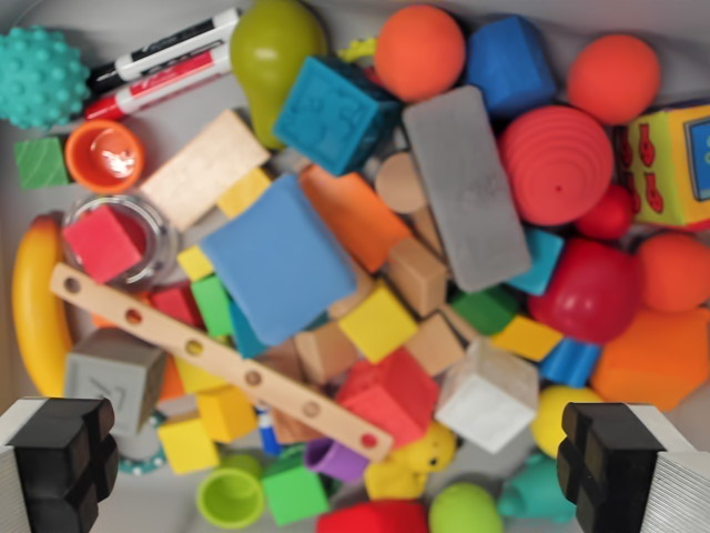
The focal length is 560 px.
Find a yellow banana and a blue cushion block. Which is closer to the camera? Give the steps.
Yellow banana: at (38, 310), depth ≈ 42.4 cm
Blue cushion block: at (282, 265), depth ≈ 36.3 cm
Depths: 36.3 < 42.4
Closer to the camera: blue cushion block
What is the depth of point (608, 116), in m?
0.408
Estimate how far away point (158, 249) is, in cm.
43.9
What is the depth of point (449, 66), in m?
0.364
